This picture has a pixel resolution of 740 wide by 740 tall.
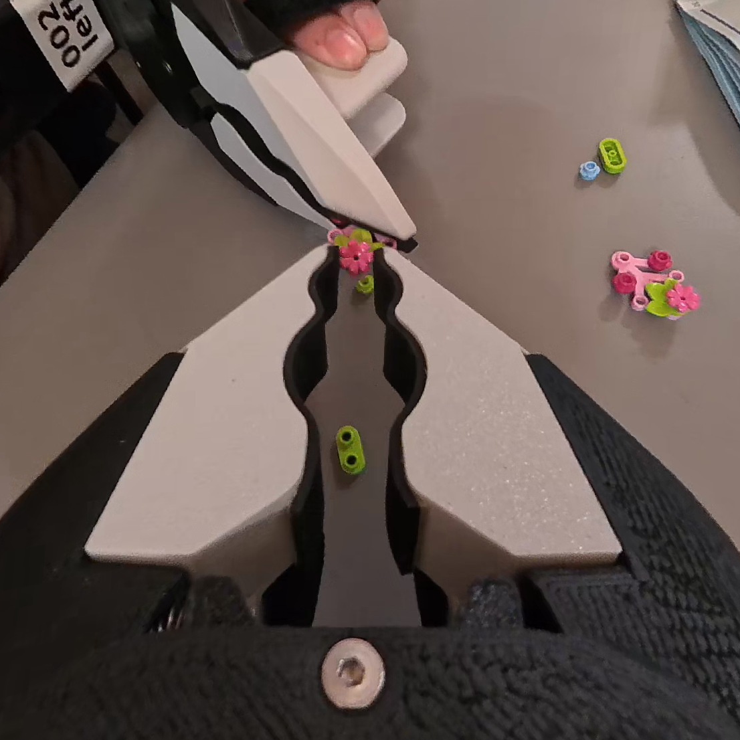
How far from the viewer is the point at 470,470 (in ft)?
0.254

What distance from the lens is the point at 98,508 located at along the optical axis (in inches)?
2.84

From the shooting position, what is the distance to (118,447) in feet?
0.261

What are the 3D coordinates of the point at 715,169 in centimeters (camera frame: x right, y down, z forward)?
(13.5, -8.0, 20.5)

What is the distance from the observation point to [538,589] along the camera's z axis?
0.065m

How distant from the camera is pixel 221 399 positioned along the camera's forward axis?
8.7 cm

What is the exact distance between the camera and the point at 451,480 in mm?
76

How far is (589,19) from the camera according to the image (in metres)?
0.242

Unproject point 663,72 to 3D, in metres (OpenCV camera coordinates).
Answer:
(0.129, -0.132, 0.225)

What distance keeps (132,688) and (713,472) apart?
172 millimetres

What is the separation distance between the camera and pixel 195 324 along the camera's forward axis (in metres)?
0.214

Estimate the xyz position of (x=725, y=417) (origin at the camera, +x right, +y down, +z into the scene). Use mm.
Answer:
(112, 13, 176)

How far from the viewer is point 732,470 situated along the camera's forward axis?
171mm
